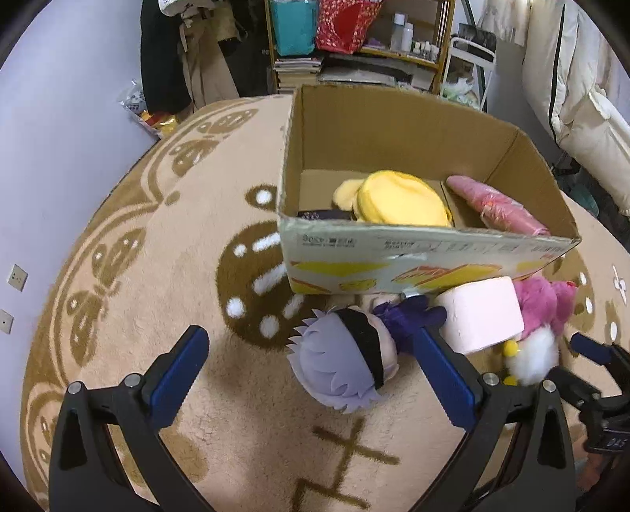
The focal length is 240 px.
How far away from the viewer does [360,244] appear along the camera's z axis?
0.378 ft

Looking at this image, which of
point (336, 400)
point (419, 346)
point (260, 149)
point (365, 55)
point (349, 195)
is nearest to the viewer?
point (419, 346)

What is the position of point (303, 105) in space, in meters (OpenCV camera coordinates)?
(-0.010, -0.130, 0.182)

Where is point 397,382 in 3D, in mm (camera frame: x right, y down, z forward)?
(67, 102, 169)

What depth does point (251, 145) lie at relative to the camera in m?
0.305

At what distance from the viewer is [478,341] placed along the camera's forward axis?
136mm

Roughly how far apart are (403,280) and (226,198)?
0.200 metres

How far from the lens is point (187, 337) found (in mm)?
90

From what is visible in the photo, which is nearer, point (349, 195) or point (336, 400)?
point (336, 400)

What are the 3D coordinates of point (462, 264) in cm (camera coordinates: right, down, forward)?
(9.8, 0.5, 14.0)

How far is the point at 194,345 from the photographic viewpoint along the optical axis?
0.294 feet

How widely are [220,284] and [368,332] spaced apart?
0.133 m

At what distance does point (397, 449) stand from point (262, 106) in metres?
0.520

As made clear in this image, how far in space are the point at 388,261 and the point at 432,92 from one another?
1.021m

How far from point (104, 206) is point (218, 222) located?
0.255 meters

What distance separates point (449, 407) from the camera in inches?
2.61

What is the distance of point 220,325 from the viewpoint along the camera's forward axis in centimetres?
18.8

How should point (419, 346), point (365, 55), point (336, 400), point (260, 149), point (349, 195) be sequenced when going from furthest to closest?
1. point (365, 55)
2. point (260, 149)
3. point (349, 195)
4. point (336, 400)
5. point (419, 346)

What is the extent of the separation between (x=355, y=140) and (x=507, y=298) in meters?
0.201

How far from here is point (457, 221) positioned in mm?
235

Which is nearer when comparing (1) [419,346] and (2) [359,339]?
(1) [419,346]

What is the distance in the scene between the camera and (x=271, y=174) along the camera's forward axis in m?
0.268

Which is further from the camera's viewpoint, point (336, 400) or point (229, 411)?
point (229, 411)
